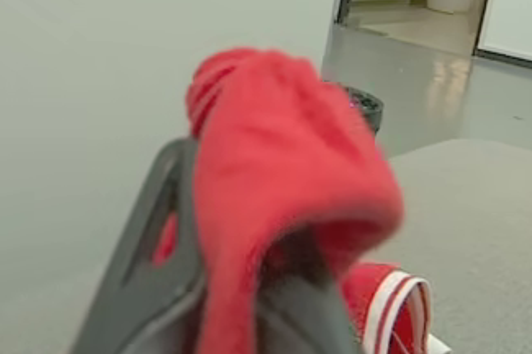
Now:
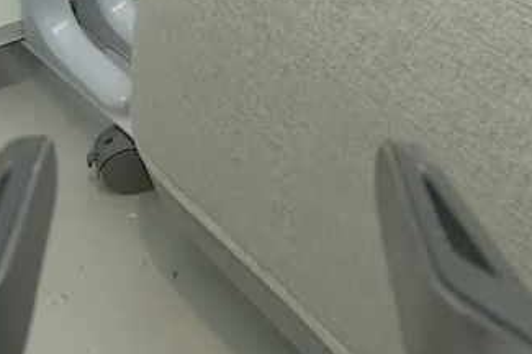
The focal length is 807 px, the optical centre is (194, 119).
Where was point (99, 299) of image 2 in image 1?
out of view
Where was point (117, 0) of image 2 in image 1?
out of view
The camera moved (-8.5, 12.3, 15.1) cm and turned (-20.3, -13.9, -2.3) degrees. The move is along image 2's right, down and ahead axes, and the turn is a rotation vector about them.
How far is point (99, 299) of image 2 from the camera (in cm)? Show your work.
Match in image 1: out of view, so can't triangulate
Depth ≈ 59.3 cm
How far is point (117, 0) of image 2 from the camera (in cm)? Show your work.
Match in image 1: out of view, so can't triangulate
Depth ≈ 76.7 cm
